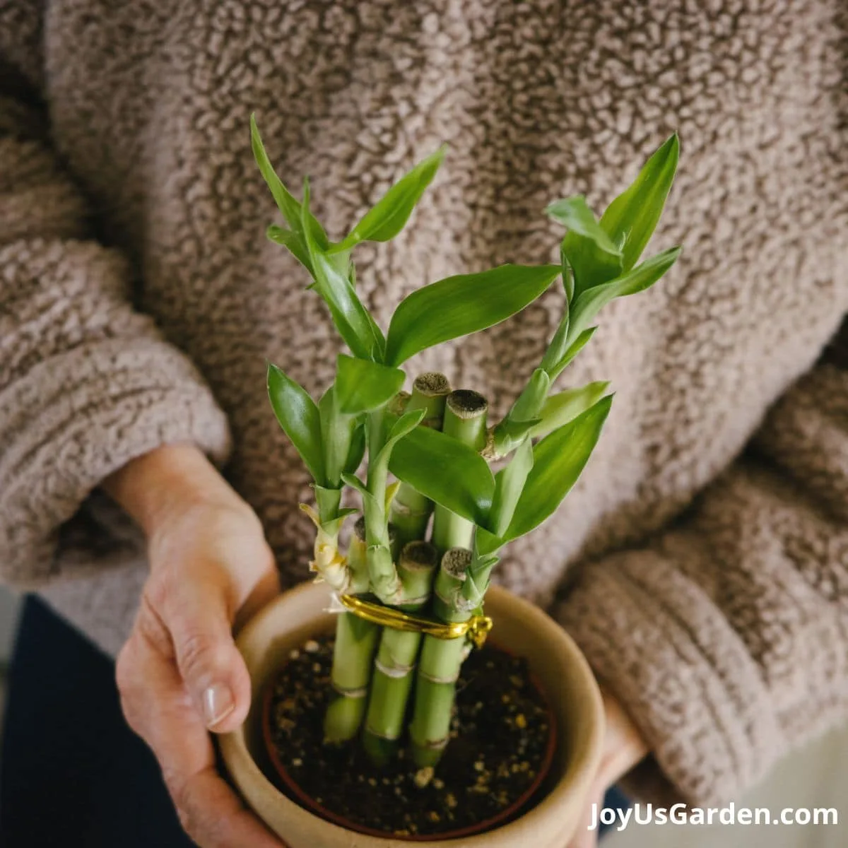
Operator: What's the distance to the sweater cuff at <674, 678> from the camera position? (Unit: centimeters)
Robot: Roughly 55.8 cm
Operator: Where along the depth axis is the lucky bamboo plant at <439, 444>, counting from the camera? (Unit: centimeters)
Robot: Roughly 38.0 cm
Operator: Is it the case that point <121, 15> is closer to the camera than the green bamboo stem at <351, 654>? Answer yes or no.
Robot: No
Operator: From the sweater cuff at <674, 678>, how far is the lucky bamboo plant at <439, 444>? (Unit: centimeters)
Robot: Roughly 23.7 cm
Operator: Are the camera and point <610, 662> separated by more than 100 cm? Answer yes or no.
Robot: No
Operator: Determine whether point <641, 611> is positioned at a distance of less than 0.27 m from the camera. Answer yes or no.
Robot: No
